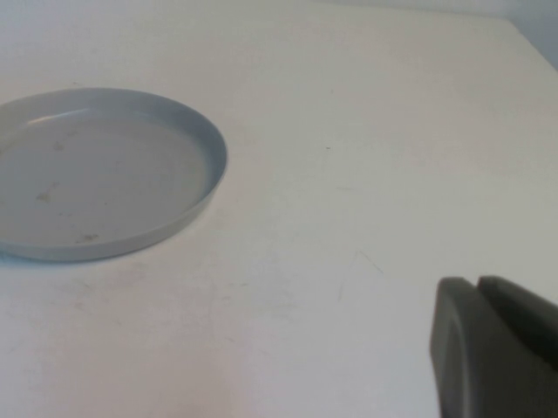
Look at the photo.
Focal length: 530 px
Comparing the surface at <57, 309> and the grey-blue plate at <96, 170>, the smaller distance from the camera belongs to the surface at <57, 309>.
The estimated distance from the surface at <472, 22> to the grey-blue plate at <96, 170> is 564mm.
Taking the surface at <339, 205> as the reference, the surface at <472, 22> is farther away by 340mm.
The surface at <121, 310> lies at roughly 283mm from the camera.
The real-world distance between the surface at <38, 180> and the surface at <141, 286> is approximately 119mm.
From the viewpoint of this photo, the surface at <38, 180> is 355mm away.
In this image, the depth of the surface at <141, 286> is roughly 297mm.
